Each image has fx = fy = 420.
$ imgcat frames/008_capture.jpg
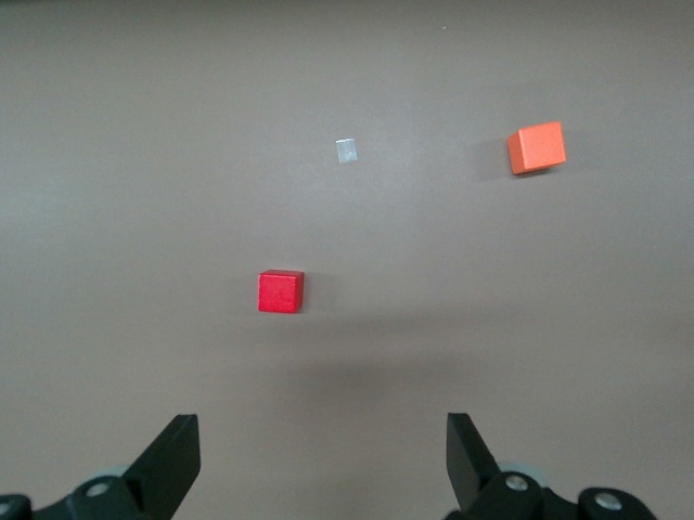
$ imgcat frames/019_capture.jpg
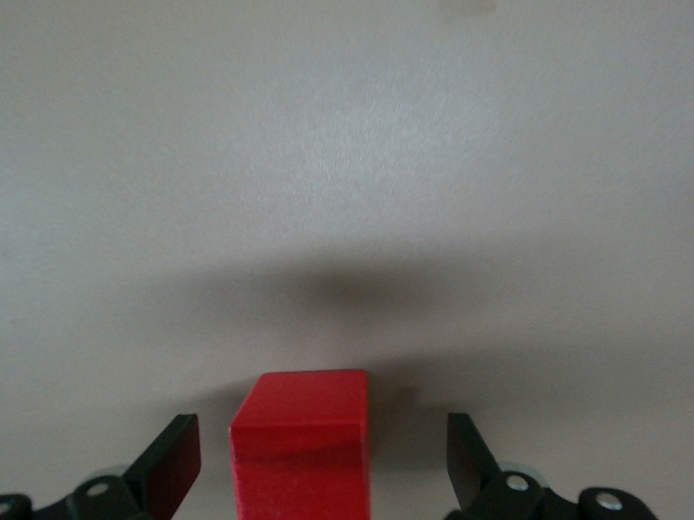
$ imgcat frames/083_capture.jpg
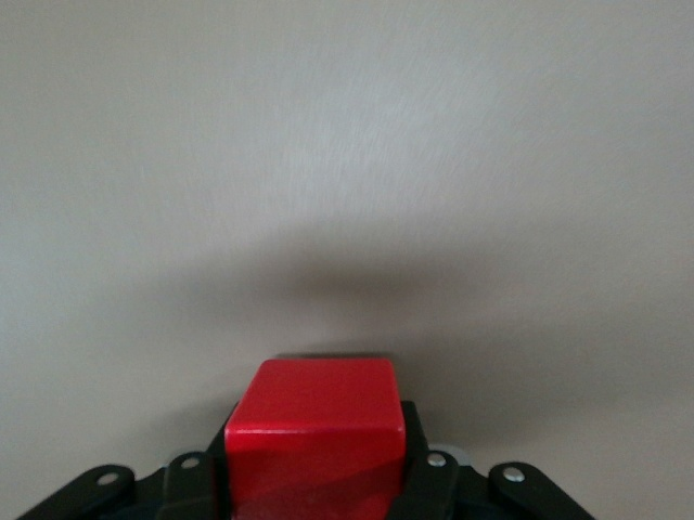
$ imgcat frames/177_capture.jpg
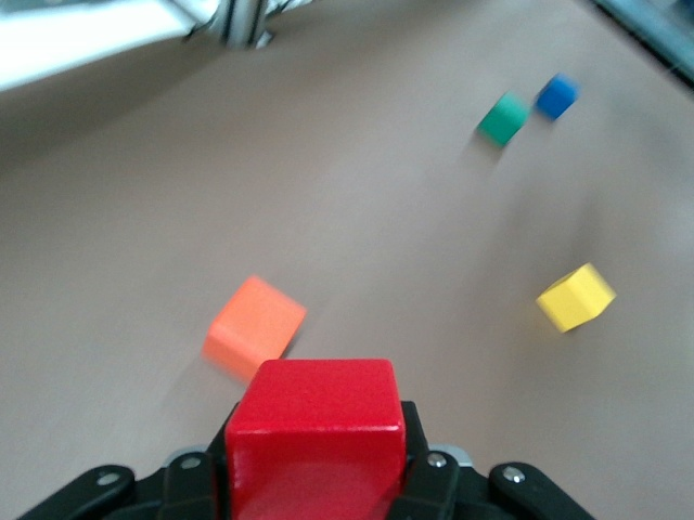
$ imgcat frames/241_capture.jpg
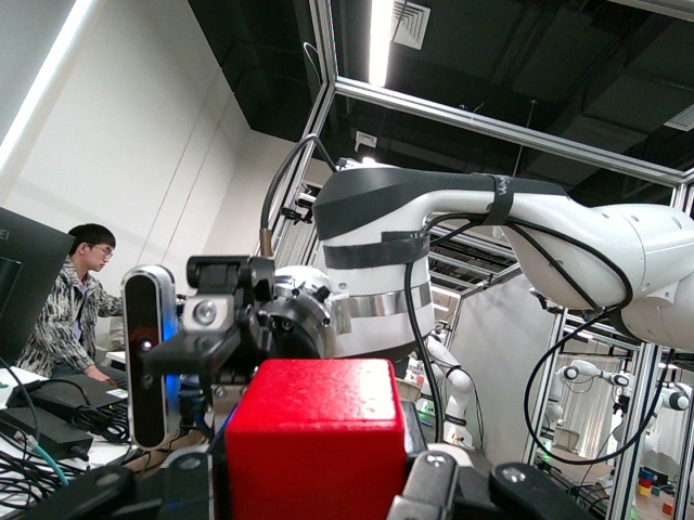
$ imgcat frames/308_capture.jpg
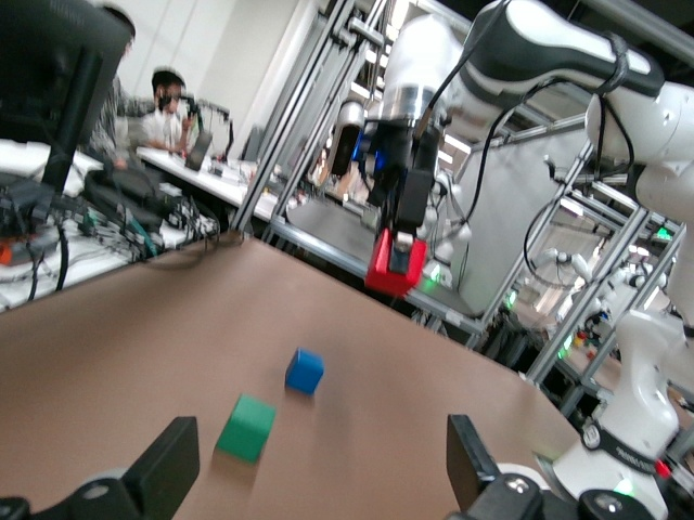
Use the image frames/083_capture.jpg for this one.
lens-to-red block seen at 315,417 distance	0.117 m
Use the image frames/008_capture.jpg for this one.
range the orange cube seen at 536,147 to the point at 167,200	0.488 m
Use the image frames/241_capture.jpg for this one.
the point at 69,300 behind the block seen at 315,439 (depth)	1.915 m
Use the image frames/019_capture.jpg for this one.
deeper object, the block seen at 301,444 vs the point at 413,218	the point at 413,218
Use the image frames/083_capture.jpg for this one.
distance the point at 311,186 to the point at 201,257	0.052 m
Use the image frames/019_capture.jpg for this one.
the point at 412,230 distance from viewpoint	0.185 m
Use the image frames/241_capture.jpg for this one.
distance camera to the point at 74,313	2.199 m
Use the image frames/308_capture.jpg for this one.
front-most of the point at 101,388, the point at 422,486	the point at 101,388
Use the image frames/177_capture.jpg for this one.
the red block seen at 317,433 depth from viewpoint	0.113 m
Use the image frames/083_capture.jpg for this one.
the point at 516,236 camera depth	0.164 m
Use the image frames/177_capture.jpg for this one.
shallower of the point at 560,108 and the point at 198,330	the point at 198,330
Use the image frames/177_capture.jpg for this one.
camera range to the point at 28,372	0.264 m
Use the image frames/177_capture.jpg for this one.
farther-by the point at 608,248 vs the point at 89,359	0.338 m
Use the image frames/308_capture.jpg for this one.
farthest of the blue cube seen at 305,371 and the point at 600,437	the point at 600,437
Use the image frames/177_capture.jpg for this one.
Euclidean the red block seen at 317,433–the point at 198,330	0.233 m
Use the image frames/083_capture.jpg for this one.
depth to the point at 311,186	0.163 m
